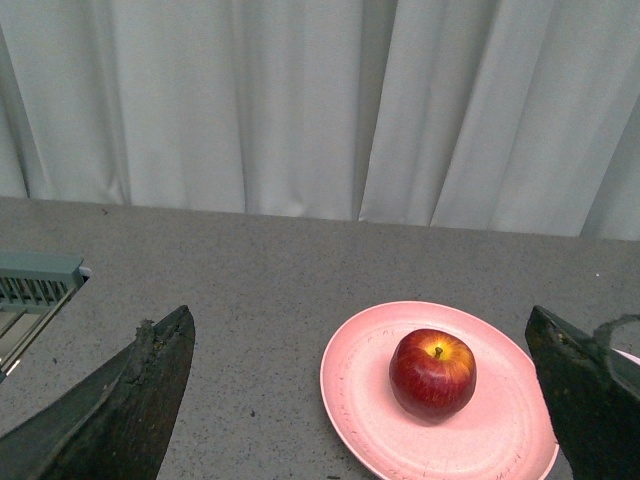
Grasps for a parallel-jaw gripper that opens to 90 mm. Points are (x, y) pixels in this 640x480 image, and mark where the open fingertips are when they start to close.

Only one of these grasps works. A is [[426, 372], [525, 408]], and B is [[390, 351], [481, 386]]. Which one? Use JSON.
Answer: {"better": "B", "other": "finger_hits_object"}

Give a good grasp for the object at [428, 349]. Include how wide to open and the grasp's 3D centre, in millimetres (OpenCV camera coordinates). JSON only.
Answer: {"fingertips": [[385, 360], [479, 395]], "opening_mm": 90, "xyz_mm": [106, 125, 377]}

